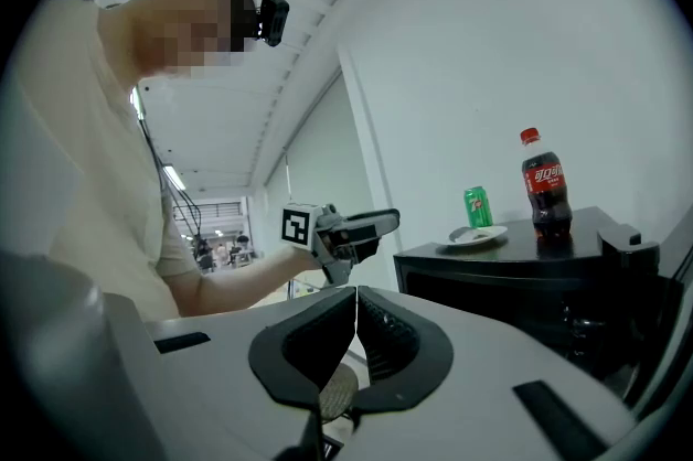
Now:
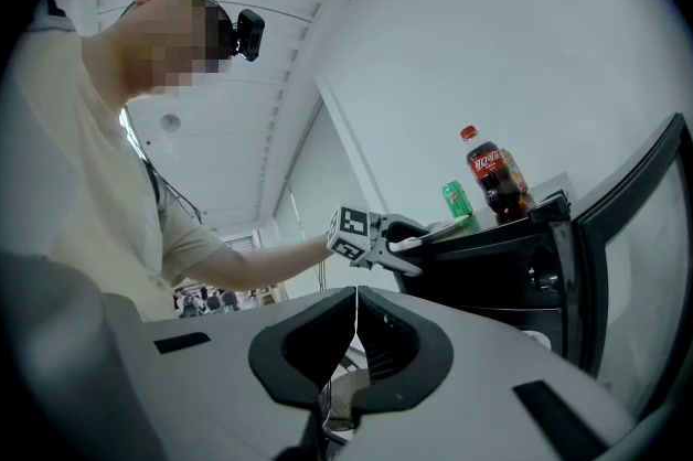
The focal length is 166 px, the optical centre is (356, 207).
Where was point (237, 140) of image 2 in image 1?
[241, 99]
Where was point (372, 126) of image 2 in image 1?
[393, 108]
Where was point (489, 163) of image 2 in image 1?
[552, 178]
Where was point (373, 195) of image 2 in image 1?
[378, 183]
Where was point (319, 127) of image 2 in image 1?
[331, 99]
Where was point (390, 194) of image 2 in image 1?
[397, 186]
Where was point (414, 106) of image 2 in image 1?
[445, 96]
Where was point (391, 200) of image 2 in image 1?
[397, 192]
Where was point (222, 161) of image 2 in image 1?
[221, 119]
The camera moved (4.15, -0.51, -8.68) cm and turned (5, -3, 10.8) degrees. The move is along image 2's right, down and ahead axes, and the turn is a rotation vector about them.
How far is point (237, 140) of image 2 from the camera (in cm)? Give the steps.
In image 1: (241, 99)
Lens distortion: too large to triangulate
Depth by eye ≈ 181.4 cm
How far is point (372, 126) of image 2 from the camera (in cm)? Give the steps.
In image 1: (393, 108)
Lens distortion: too large to triangulate
Depth by eye ≈ 84.7 cm
